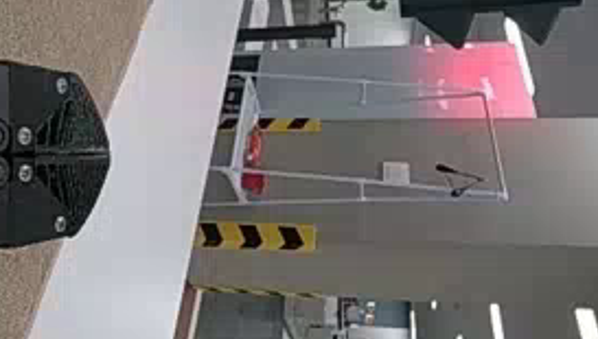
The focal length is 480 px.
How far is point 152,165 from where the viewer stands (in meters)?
0.44

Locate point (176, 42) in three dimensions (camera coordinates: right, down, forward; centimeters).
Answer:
(-13.1, -13.5, 49.4)

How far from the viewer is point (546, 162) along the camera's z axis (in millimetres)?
2217

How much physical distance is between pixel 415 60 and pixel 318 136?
2.482ft

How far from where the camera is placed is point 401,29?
1013.1 centimetres

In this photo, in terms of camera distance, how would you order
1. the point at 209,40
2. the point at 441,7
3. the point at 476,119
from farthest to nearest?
the point at 476,119, the point at 441,7, the point at 209,40

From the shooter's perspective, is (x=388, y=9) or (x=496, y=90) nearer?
(x=496, y=90)

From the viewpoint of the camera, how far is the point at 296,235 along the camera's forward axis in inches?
86.55

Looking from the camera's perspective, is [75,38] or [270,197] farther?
[270,197]

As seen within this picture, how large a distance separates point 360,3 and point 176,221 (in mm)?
11047

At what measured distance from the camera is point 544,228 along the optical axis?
207.3 centimetres

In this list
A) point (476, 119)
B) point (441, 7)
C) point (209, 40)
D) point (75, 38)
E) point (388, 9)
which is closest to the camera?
point (75, 38)

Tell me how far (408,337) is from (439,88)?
38.697 feet

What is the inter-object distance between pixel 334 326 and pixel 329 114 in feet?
21.94

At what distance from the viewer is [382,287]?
8.560 feet

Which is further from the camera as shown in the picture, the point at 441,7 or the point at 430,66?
the point at 430,66

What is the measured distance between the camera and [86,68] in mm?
311

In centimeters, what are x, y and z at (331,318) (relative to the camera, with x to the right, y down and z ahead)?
(54.7, 255.3, 831.8)

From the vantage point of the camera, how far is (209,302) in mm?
3391

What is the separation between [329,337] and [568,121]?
22.733 feet

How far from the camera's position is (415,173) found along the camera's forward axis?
2.28 metres

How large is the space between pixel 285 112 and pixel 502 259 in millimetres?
1256

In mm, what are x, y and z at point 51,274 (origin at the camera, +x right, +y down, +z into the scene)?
(-161, 68, 300)
